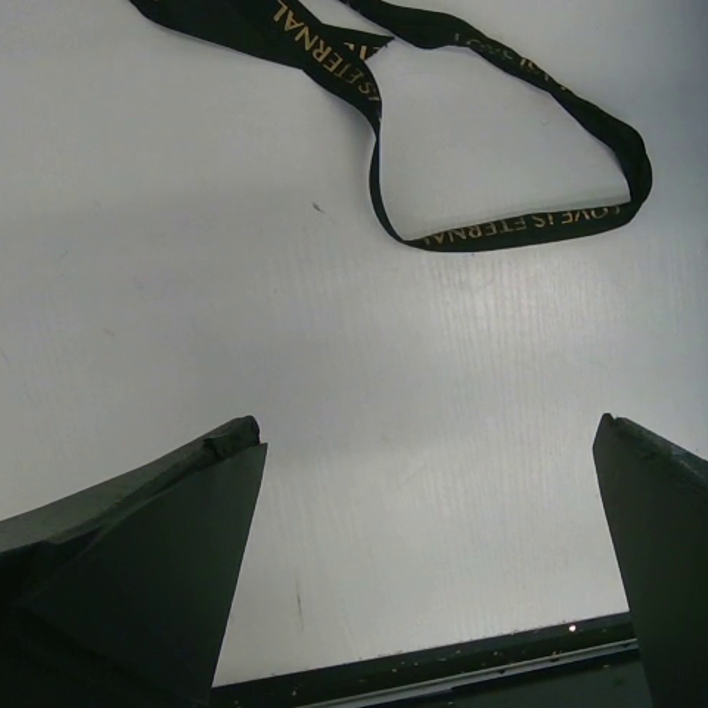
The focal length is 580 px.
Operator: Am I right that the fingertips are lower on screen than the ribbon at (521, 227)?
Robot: Yes
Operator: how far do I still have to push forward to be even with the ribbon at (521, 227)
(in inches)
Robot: Roughly 7.0 in
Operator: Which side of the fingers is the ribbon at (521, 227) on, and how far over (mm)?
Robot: Right: 49 mm
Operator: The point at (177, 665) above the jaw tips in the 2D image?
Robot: No
